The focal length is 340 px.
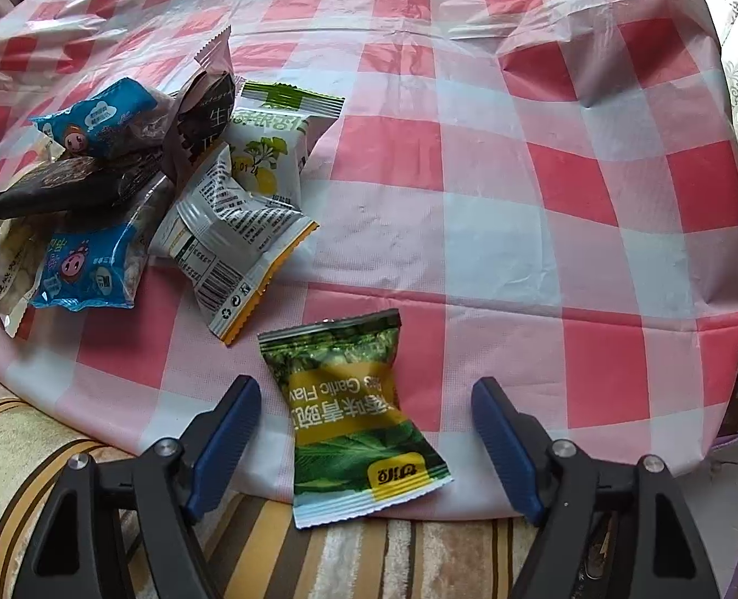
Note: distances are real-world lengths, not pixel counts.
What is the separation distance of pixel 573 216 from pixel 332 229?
128 mm

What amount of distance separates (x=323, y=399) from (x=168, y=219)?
0.099m

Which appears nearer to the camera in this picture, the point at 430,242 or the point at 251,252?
the point at 251,252

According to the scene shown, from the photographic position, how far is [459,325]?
0.429 feet

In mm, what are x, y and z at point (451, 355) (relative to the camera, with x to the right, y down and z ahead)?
(31, 22, 126)

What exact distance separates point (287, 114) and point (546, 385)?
0.541ft

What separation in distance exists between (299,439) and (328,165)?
12.8 centimetres

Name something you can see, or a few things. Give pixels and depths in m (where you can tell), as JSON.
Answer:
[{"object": "green garlic-flavour pea packet", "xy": [356, 416], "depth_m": 0.104}, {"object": "green-white packet", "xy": [274, 136], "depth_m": 0.133}, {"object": "white-and-yellow packet", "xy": [235, 235], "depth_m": 0.118}, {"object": "striped sofa cushion", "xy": [362, 581]}]

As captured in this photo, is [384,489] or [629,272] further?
[629,272]

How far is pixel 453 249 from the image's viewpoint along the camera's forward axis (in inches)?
5.66

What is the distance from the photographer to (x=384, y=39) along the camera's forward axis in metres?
0.218

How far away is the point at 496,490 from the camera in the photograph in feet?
0.342

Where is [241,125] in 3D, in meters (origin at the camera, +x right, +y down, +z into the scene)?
(-0.059, -0.080, 0.133)

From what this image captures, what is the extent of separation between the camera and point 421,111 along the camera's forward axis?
18.1cm

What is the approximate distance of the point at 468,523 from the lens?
105 millimetres

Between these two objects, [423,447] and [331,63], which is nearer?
[423,447]

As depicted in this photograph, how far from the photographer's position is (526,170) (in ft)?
0.545

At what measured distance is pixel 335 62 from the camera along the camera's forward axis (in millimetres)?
203
